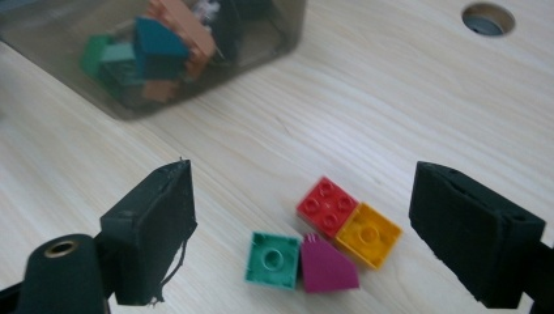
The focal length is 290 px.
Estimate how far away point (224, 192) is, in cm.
22.4
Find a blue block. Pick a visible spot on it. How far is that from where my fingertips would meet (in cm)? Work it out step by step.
Where the fingertips would meet: at (298, 173), depth ≈ 11.2 cm
Blue block: at (160, 49), depth ≈ 19.9 cm
Forward = object depth - fingertip depth = 19.9 - 11.2 = 8.7 cm
Right of the fingertips ≈ -9.1 cm
Down from the fingertips ≈ -8.2 cm
Straight-line distance = sqrt(forward^2 + right^2 + down^2) = sqrt(8.7^2 + (-9.1)^2 + (-8.2)^2) = 15.0 cm
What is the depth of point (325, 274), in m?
0.167
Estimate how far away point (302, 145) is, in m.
0.236
